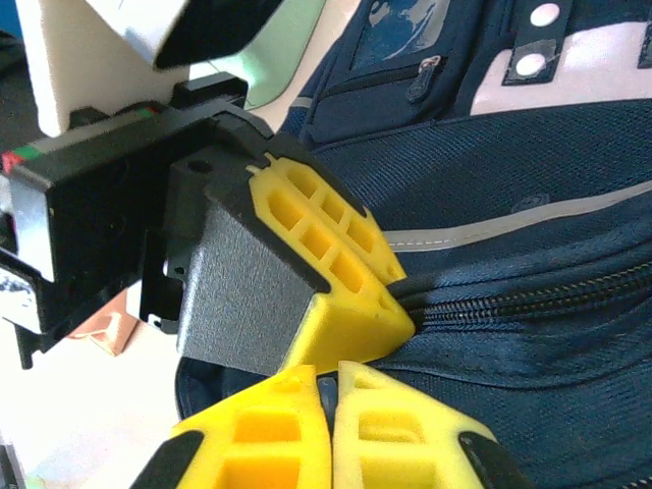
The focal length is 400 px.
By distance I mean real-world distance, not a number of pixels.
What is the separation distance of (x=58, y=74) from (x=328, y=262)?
0.076m

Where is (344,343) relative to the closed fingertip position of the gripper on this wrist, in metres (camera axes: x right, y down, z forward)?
(0.004, -0.007, 0.015)

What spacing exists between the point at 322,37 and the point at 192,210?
45.9 centimetres

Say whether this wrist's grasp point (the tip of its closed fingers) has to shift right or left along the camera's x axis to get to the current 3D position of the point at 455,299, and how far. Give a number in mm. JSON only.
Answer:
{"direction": "right", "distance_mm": 33}

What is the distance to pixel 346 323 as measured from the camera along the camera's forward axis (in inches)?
4.04

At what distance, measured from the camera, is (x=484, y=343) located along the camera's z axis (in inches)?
4.01

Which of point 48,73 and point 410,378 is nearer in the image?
point 48,73

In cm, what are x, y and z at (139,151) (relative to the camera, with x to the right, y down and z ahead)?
(-4.1, -2.1, 8.8)

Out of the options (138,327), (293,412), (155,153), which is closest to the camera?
(293,412)

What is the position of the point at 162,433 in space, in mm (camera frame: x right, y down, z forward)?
(-132, 154, 324)

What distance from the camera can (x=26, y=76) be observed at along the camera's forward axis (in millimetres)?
110

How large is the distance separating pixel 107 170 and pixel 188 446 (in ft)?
0.186

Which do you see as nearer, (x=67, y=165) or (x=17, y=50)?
(x=67, y=165)

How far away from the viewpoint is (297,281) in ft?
0.314

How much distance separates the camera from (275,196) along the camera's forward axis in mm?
108

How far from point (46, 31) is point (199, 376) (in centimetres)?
18.9

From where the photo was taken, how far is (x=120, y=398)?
1.231 ft

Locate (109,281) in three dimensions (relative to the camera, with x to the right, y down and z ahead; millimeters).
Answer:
(-57, 10, 106)

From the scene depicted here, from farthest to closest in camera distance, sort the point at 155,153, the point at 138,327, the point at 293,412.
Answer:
1. the point at 138,327
2. the point at 155,153
3. the point at 293,412

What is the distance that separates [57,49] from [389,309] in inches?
3.95

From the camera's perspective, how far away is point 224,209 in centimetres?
9.3

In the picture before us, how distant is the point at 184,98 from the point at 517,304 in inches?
4.42

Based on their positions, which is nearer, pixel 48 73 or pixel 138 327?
pixel 48 73

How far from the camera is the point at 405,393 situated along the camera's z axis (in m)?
0.077

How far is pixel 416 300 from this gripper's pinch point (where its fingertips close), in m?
0.036

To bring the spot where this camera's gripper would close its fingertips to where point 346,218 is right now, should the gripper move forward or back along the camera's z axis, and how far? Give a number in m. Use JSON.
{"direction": "forward", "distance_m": 0.030}

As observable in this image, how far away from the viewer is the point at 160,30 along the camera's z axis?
3.06 inches
